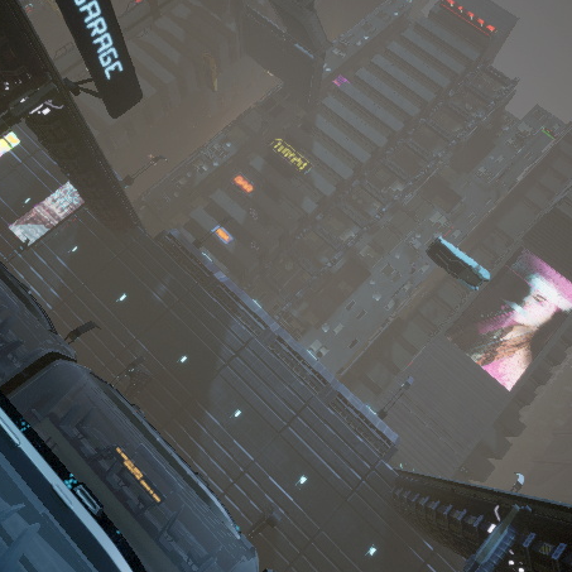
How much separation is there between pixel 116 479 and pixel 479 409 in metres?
33.2

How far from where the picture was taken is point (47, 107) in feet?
67.1

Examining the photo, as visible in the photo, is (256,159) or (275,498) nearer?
(275,498)

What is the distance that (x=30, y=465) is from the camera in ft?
15.6

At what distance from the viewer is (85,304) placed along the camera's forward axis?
95.9 ft

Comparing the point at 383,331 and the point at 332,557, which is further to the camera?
the point at 383,331

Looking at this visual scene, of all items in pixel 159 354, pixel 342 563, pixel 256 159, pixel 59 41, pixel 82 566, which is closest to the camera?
pixel 82 566

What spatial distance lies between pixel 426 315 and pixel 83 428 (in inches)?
1575

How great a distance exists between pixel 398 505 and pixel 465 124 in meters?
47.2

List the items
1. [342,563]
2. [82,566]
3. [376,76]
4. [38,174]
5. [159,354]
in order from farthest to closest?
1. [376,76]
2. [38,174]
3. [159,354]
4. [342,563]
5. [82,566]

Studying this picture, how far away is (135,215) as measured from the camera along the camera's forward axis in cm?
2999

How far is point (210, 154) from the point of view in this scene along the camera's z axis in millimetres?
47566

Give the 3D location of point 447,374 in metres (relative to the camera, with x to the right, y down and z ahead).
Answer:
(15.95, 8.92, 40.11)

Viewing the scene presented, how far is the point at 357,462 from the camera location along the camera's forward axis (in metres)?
26.3

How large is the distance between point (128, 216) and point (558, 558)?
2993 cm

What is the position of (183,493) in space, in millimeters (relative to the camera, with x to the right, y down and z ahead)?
(-6731, 13601, 25133)

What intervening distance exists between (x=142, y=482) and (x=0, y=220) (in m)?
30.1

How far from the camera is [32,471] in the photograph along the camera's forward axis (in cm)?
472

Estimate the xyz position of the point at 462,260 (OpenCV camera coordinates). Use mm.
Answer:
(11764, -1557, 27770)

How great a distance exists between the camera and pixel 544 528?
1220cm

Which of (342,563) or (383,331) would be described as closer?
(342,563)

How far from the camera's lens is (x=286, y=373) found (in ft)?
92.5

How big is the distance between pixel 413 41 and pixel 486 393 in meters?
43.5
